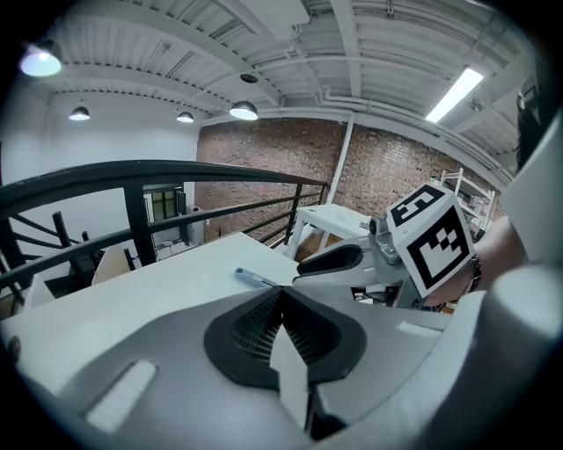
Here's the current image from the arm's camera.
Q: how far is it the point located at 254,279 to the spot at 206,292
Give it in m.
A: 0.10 m
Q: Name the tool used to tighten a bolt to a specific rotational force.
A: A torque wrench
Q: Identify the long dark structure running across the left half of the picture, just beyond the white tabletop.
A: It is a black railing with horizontal bars.
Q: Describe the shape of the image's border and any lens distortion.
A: Dark rounded corners, strong fisheye distortion
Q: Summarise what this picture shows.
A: A fisheye view from a gripper over a white tabletop, with a second gripper bearing black-and-white markers at the right, in a room with a brick wall and hanging lamps.
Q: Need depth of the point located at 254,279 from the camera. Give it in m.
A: 0.27 m
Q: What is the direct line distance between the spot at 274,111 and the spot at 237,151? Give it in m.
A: 1.65 m
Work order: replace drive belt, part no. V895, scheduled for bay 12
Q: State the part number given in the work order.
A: The part number is V895.
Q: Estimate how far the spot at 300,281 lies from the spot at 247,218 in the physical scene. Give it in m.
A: 3.94 m
